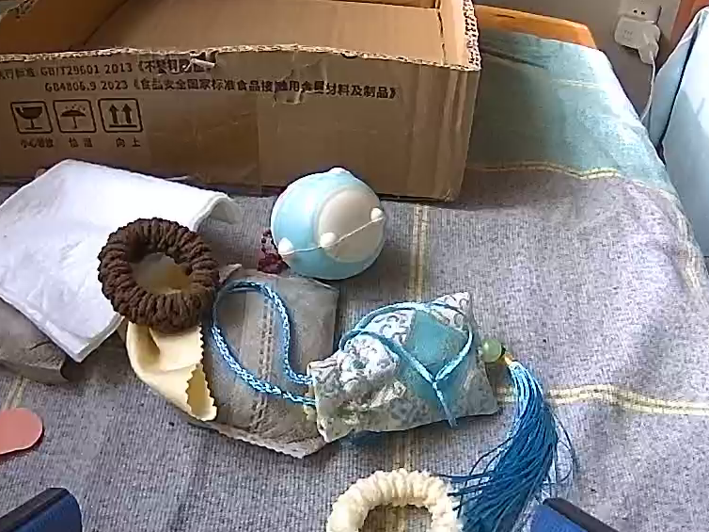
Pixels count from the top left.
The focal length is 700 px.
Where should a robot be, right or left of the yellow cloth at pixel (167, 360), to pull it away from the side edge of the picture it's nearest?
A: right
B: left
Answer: A
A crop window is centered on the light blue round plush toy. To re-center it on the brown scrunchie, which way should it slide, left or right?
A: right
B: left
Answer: B
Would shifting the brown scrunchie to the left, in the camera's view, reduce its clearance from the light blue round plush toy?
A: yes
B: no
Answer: B
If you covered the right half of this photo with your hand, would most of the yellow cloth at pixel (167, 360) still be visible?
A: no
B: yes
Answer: B
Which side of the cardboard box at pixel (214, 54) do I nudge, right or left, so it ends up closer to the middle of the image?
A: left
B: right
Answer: A
